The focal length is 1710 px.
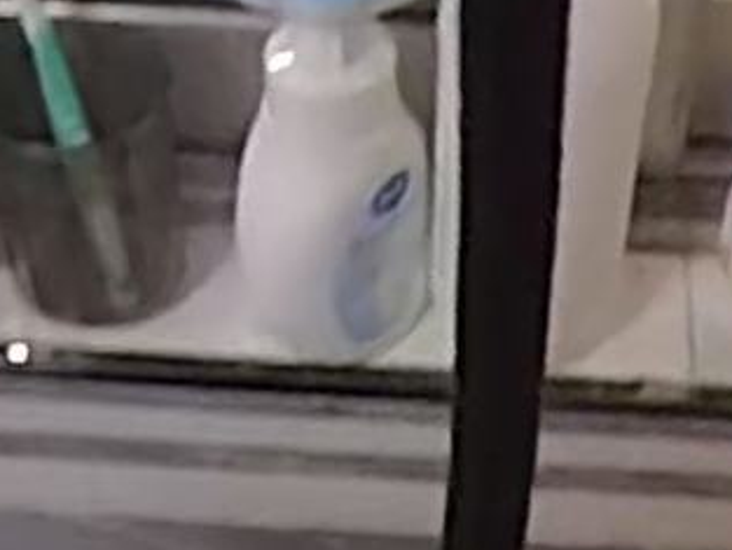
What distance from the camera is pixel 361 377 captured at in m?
0.661

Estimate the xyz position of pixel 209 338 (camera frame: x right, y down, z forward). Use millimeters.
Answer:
(-61, 25, 673)

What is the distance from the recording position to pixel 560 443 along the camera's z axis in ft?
2.243

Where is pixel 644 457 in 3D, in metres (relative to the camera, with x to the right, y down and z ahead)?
(0.112, 0.074, 0.685)

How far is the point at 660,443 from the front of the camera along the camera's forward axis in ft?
2.224

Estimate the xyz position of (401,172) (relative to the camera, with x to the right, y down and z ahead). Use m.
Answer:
(0.013, -0.037, 0.609)

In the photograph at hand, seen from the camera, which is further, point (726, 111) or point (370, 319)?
point (726, 111)

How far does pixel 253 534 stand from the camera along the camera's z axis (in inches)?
29.51

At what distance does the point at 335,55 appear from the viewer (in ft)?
1.903

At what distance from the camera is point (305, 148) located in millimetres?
614

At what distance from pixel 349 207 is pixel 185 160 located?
0.122 meters

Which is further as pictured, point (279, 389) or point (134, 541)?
point (134, 541)

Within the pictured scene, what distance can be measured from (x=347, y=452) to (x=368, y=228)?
11.5 cm

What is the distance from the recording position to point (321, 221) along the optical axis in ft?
2.069

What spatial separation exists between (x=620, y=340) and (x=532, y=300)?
609mm

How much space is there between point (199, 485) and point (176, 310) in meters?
0.090

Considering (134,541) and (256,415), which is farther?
(134,541)

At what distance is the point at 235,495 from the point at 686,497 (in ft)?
0.622

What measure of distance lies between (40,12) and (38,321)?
12.0 cm

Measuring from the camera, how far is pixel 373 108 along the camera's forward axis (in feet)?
1.951

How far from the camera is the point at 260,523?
74.2 cm
